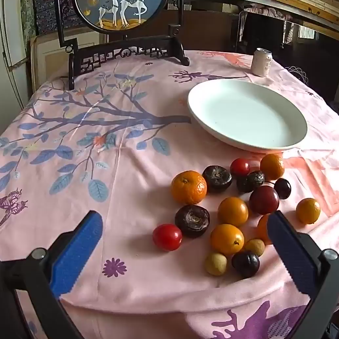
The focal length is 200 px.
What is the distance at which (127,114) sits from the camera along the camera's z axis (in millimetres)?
393

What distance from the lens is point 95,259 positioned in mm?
204

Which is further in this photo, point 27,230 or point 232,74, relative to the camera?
point 232,74

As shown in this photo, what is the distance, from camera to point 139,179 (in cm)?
28.6

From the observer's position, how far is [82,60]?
1.673 feet

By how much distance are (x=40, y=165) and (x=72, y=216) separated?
12.9 cm

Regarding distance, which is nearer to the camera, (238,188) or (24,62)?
(238,188)

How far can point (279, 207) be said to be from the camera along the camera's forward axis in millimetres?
252

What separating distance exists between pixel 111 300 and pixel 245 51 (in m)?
1.415

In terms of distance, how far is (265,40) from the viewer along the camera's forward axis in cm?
101.5

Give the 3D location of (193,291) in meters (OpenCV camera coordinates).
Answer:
(0.023, 0.126, 0.180)

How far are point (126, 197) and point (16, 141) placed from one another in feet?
0.961

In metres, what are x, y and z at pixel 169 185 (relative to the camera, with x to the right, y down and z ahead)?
(0.000, 0.022, 0.280)

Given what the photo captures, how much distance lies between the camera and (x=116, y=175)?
288 millimetres

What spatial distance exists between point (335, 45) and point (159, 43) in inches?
55.54

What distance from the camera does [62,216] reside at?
9.35 inches

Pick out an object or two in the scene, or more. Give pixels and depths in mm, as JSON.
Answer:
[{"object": "empty white plate", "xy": [246, 114], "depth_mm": 392}, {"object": "drink can", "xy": [261, 62], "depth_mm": 533}]

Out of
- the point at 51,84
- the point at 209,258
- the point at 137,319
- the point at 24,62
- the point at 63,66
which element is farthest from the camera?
the point at 24,62
